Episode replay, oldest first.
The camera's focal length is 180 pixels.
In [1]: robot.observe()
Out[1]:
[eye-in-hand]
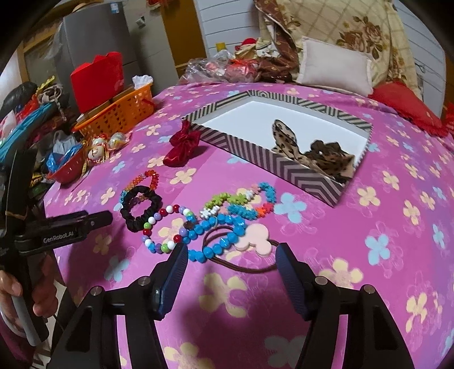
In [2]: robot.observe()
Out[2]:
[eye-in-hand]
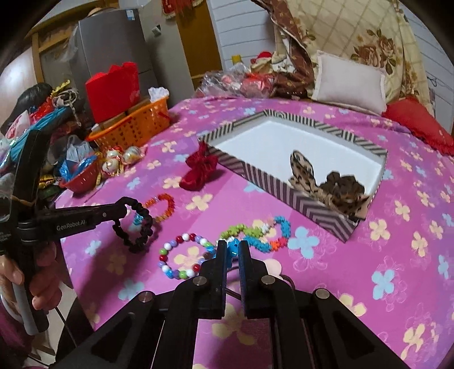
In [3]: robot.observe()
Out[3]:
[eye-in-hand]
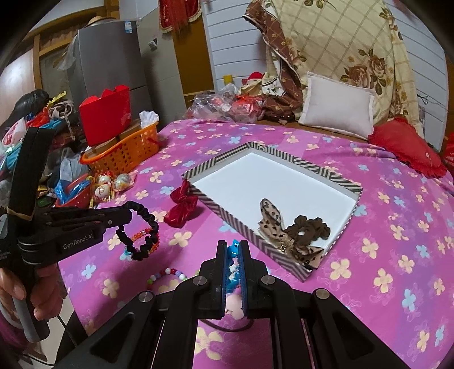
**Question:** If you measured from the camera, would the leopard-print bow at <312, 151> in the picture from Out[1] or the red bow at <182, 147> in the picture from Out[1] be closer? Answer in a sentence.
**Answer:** The leopard-print bow sits closer.

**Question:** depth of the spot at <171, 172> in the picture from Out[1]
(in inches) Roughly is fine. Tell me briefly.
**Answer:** Maybe 11 in.

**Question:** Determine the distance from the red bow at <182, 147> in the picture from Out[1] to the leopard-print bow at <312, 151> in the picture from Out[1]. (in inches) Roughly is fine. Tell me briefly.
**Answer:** approx 8 in

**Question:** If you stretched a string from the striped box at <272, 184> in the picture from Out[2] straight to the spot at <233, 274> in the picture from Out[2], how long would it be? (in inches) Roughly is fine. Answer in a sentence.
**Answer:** They're about 5 in apart.

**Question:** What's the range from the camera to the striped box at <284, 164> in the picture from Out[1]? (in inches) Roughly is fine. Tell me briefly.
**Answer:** About 8 in from the camera.

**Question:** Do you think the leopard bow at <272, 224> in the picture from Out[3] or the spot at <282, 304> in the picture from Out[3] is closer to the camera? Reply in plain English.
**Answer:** The spot at <282, 304> in the picture from Out[3], I think.

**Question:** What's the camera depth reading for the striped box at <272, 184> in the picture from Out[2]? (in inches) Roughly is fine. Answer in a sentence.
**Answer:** It's roughly 9 in from the lens.

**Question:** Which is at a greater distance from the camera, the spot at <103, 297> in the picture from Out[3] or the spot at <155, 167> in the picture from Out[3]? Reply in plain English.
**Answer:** Looks like the spot at <155, 167> in the picture from Out[3].

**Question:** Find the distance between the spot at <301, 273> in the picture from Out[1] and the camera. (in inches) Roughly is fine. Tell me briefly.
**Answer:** Maybe 3 in.

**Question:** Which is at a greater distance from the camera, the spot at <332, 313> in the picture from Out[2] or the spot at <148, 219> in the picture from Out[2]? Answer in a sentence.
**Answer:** It would be the spot at <148, 219> in the picture from Out[2].

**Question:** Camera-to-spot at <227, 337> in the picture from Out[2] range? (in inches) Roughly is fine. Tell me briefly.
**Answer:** Somewhere near 5 in.

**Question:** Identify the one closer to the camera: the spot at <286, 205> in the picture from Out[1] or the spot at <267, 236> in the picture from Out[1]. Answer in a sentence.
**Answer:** The spot at <267, 236> in the picture from Out[1] is closer to the camera.

